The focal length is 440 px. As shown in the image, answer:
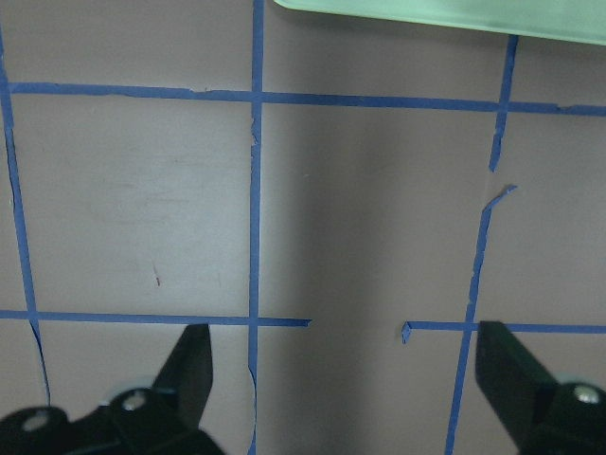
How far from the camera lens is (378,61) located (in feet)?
1.371

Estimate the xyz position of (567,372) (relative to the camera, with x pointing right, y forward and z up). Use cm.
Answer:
(30.0, 51.6, -17.1)

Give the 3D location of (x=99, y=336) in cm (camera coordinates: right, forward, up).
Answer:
(-23.3, 48.9, -12.3)

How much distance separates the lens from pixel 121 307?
480mm

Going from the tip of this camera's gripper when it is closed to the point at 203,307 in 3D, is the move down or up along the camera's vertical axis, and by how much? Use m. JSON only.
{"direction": "down", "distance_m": 0.050}

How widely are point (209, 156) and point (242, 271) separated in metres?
0.125

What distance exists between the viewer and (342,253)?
0.470m

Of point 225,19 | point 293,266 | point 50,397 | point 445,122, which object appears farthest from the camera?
point 50,397

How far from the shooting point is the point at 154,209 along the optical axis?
1.477 ft

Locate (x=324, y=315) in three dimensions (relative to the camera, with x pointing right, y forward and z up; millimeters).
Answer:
(15, 489, -98)

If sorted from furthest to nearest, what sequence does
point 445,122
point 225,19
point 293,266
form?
point 293,266, point 445,122, point 225,19

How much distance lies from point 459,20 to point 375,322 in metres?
0.316

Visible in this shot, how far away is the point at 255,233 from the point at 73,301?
212 millimetres

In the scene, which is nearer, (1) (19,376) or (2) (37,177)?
(2) (37,177)

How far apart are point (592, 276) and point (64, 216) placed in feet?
1.847

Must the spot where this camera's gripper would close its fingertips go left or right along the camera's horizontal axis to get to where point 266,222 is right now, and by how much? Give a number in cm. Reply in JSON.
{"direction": "left", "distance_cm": 5.7}

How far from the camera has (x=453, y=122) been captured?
0.435 meters

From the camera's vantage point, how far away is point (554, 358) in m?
0.511

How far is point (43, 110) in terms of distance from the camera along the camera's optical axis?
0.421 meters

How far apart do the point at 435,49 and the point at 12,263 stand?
1.567ft

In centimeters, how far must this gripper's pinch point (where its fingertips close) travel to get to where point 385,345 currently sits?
36.3

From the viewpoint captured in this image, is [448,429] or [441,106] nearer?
[441,106]

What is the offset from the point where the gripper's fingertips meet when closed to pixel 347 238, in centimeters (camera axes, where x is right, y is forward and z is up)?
(2.7, 30.6, 2.6)

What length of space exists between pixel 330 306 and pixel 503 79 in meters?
0.288

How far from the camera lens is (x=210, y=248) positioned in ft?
1.522

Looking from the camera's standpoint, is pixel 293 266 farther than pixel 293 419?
No

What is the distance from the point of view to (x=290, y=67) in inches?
16.45
